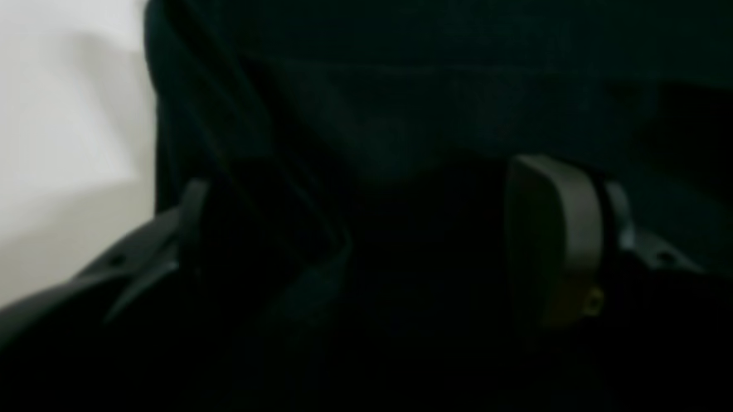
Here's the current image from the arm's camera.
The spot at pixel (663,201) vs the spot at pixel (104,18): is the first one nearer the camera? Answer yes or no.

yes

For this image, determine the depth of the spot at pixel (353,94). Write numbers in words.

twelve centimetres

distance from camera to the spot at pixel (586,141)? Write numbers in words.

twelve centimetres

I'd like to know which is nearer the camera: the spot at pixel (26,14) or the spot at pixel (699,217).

the spot at pixel (699,217)

